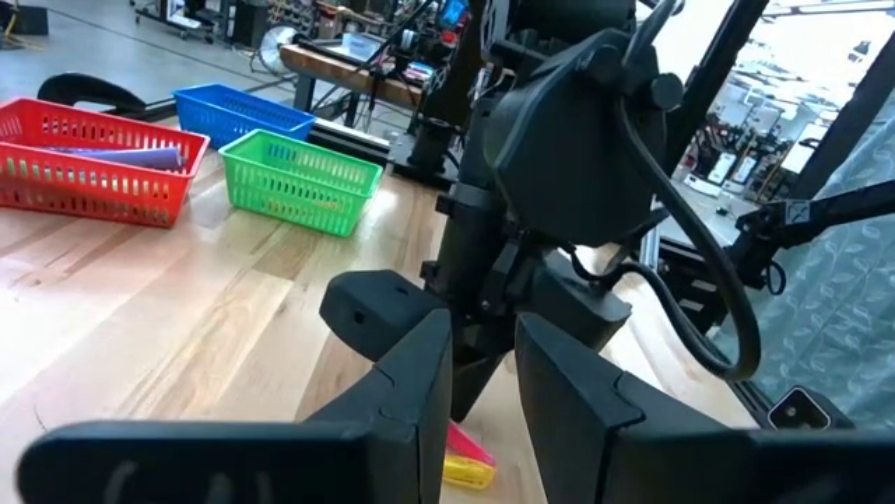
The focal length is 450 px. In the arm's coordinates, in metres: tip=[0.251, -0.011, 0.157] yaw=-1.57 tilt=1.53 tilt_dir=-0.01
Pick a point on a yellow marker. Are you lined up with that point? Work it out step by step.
Yellow marker: pixel (467, 473)
Where the gripper would land if lowered vertically: below the picture
Error right in the picture ≈ 0.050 m
Error up in the picture ≈ 0.105 m
Picture right, in the arm's axes = (cos(yaw), sin(yaw)) = (cos(-1.57), sin(-1.57)) = (0.001, -1.000)
Picture up, in the arm's axes = (-sin(yaw), cos(yaw)) = (1.000, 0.001)
Move = error right × picture right + error up × picture up = 0.050 × (0.001, -1.000) + 0.105 × (1.000, 0.001) = (0.105, -0.050) m
Target = tip + move = (0.251, -0.011) + (0.105, -0.050) = (0.356, -0.061) m
Length of the move = √(0.105² + (-0.050)²) = 0.116 m
Lined up (within 0.02 m)? 0.116 ≥ 0.02, so no
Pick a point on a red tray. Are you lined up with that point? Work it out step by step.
Red tray: pixel (58, 182)
Where the gripper would land if lowered vertically: below the picture
Error right in the picture ≈ -0.296 m
Error up in the picture ≈ 0.250 m
Picture right, in the arm's axes = (cos(yaw), sin(yaw)) = (cos(-1.57), sin(-1.57)) = (0.001, -1.000)
Picture up, in the arm's axes = (-sin(yaw), cos(yaw)) = (1.000, 0.001)
Move = error right × picture right + error up × picture up = -0.296 × (0.001, -1.000) + 0.250 × (1.000, 0.001) = (0.250, 0.296) m
Target = tip + move = (0.251, -0.011) + (0.250, 0.296) = (0.501, 0.285) m
Length of the move = √(0.250² + 0.296²) = 0.387 m
Lined up (within 0.02 m)? 0.387 ≥ 0.02, so no
